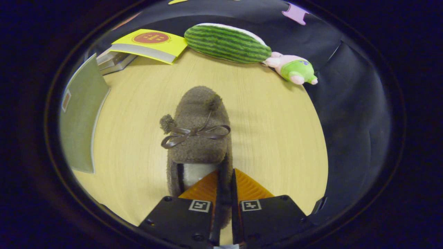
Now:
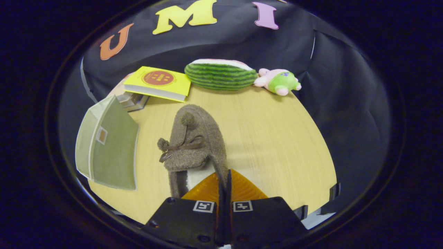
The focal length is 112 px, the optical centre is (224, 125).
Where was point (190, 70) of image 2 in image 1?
[191, 31]
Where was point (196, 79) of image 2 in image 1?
[195, 41]
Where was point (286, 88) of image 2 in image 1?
[303, 77]
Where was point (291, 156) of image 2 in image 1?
[294, 160]
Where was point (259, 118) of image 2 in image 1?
[263, 101]
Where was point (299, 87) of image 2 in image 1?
[315, 81]
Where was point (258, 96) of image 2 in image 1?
[265, 77]
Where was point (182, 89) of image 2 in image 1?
[174, 49]
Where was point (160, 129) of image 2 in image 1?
[130, 94]
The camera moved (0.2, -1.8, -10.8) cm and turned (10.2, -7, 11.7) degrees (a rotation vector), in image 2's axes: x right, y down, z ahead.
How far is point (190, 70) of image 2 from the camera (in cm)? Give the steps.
Match in image 1: (191, 31)
Lens distortion: too large to triangulate
Depth: about 38.7 cm
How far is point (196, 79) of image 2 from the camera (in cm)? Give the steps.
Match in image 1: (195, 41)
Lens distortion: too large to triangulate
Depth: about 41.1 cm
